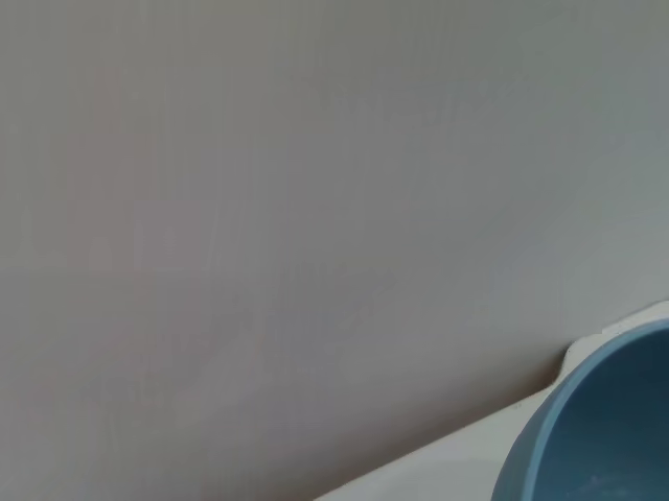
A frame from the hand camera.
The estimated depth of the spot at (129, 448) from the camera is 11.0in.
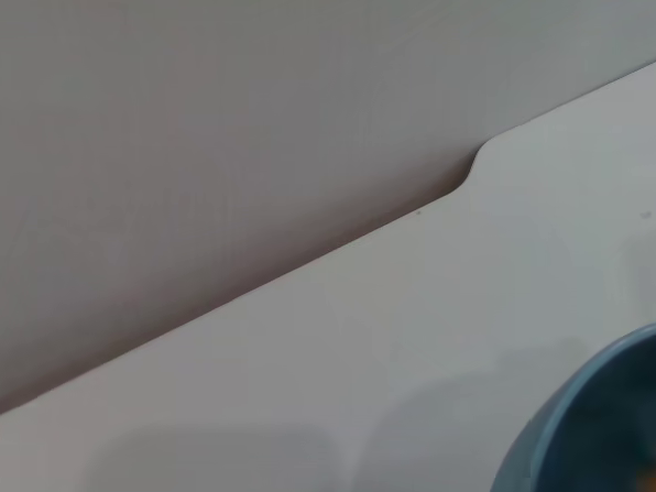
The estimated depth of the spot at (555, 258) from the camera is 15.0in.
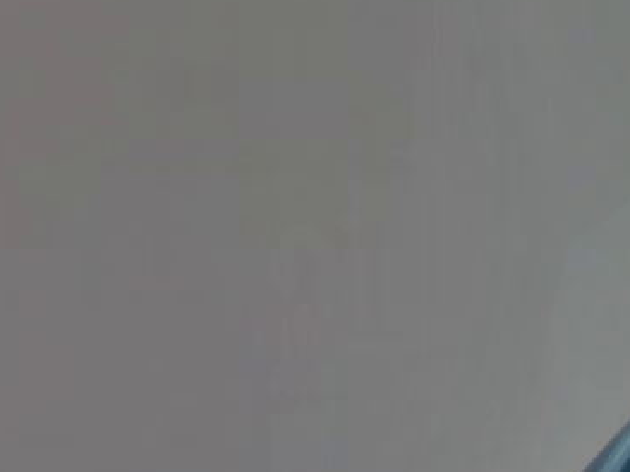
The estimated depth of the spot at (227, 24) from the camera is 10.2in.
